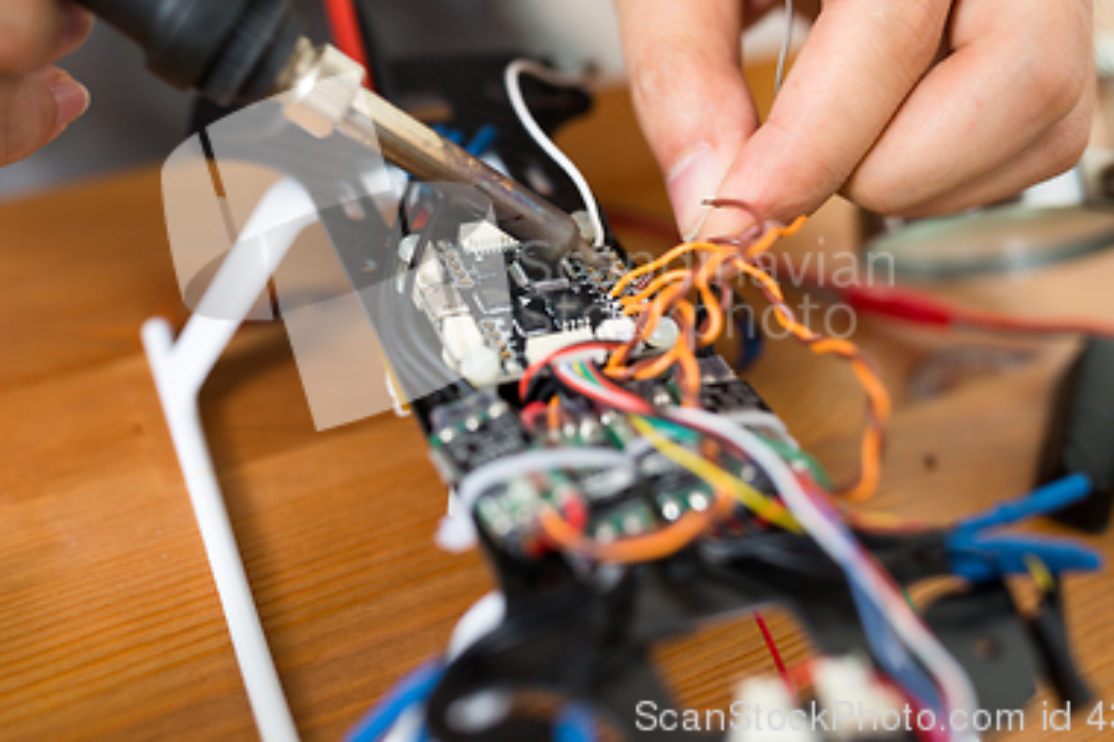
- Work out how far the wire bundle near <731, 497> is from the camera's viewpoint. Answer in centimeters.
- About 17.5 cm.
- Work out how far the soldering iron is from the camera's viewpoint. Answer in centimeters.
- About 19.2 cm.
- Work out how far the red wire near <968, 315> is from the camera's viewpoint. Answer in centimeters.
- About 31.5 cm.
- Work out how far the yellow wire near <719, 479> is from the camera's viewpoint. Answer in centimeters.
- About 17.6 cm.
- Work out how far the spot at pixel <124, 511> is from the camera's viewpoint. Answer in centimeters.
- About 25.8 cm.
